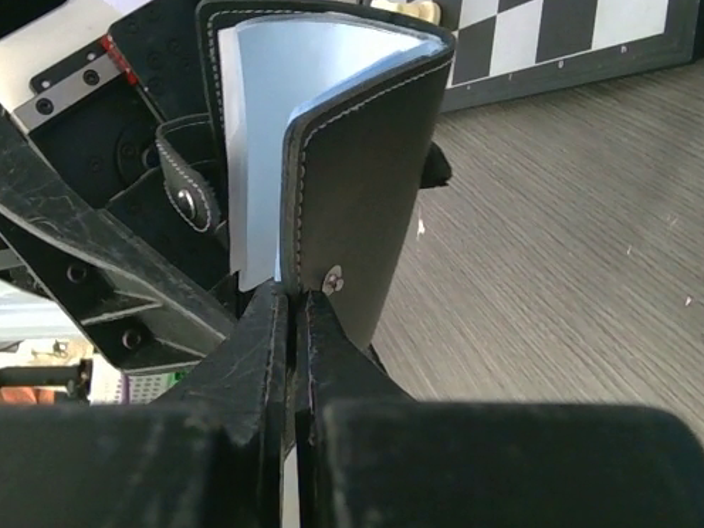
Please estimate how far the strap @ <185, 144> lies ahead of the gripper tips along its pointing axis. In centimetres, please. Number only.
7.0
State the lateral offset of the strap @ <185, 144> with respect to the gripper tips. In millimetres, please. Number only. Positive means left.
38
